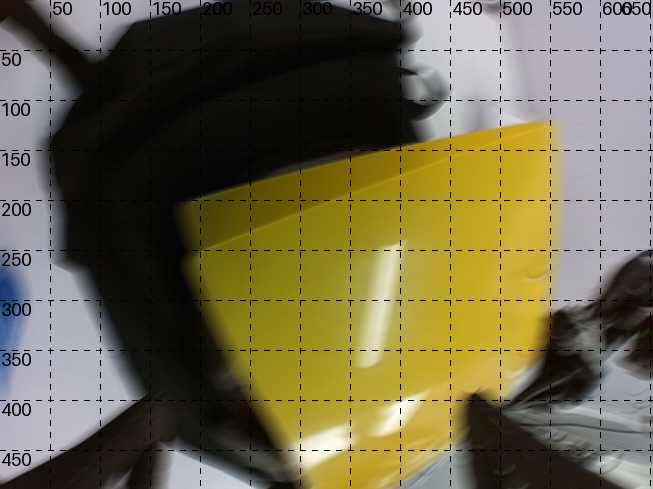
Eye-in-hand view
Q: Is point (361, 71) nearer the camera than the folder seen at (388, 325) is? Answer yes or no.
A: no
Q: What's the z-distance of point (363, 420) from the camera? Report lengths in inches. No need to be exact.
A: 8in
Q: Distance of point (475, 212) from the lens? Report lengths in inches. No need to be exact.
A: 7in
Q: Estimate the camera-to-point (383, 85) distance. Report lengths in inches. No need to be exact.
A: 10in
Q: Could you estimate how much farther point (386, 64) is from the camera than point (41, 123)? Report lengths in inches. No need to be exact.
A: 3in
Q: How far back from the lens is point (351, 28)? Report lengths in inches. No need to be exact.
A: 8in
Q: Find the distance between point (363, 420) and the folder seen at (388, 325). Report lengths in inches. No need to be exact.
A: 3in
